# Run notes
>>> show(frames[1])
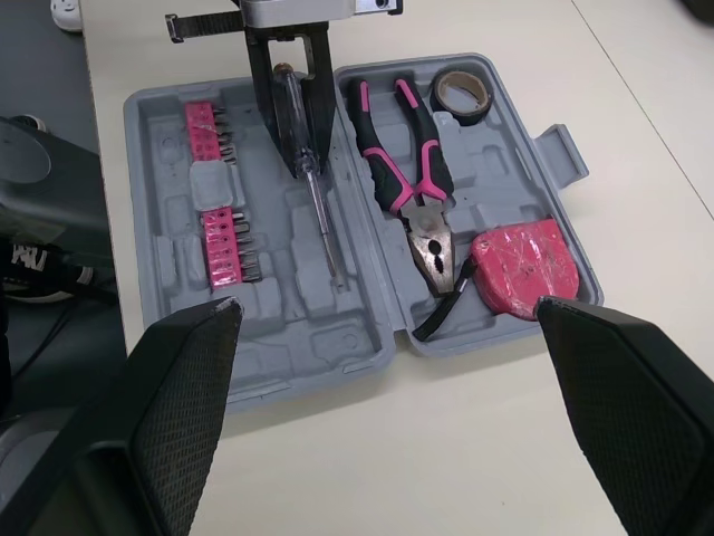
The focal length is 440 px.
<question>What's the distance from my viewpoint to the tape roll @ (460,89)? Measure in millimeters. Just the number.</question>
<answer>309</answer>
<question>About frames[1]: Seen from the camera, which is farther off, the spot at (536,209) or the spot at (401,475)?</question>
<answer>spot at (536,209)</answer>
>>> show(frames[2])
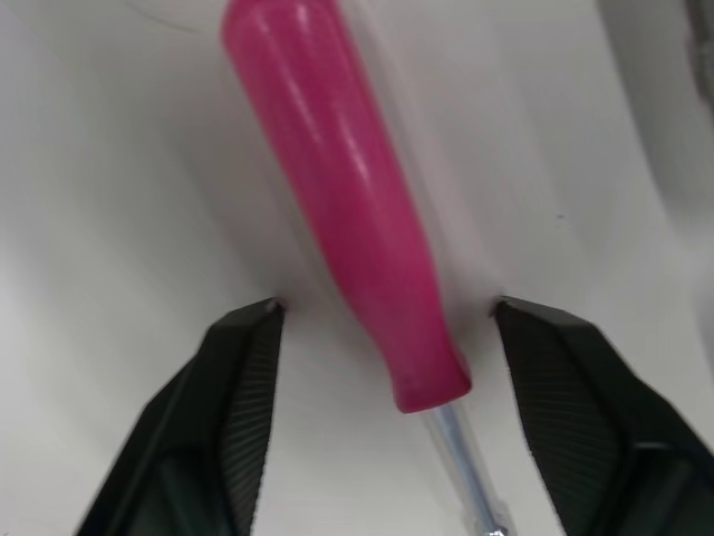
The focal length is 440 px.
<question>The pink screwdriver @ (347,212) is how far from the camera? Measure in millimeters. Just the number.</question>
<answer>77</answer>
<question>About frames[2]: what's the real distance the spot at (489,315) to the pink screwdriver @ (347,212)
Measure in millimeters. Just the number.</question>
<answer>46</answer>
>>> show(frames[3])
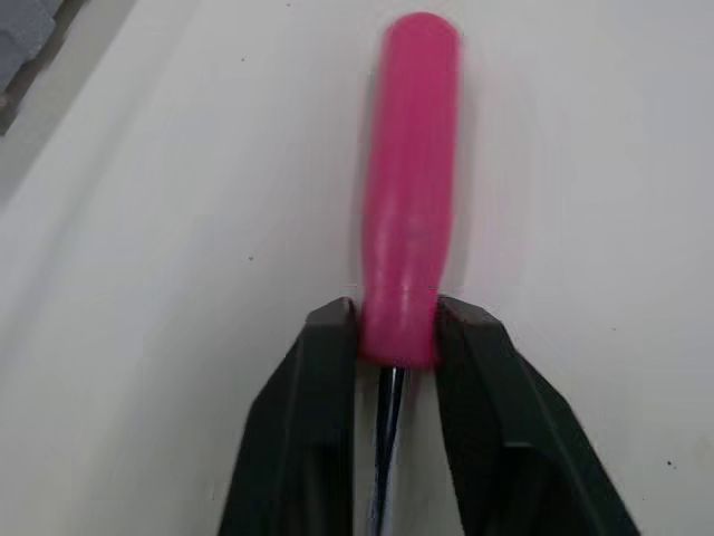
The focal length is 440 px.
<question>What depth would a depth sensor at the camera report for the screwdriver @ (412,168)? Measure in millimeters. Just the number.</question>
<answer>97</answer>
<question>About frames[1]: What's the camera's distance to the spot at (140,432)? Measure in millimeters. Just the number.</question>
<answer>57</answer>
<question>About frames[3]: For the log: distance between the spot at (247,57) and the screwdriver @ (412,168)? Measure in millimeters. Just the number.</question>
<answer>65</answer>
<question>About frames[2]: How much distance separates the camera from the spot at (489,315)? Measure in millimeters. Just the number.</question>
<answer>102</answer>
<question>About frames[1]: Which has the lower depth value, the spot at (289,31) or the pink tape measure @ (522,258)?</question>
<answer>spot at (289,31)</answer>
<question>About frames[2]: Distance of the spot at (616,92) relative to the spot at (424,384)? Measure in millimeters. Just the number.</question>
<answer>69</answer>
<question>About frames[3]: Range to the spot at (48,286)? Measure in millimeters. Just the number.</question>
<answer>105</answer>
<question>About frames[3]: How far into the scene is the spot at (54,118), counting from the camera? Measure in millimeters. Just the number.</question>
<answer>117</answer>
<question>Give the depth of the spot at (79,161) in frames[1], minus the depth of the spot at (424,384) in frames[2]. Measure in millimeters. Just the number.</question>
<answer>292</answer>
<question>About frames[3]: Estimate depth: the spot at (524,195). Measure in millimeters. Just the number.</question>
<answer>110</answer>
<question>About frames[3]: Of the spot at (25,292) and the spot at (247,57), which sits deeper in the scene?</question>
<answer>spot at (247,57)</answer>
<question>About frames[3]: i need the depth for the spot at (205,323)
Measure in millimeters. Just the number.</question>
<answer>102</answer>
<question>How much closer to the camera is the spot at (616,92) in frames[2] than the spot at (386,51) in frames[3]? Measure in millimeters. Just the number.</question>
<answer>26</answer>
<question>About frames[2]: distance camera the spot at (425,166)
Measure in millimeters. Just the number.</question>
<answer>89</answer>
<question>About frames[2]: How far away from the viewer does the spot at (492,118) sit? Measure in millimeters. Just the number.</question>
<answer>86</answer>
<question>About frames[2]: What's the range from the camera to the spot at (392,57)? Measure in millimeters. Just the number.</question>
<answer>80</answer>
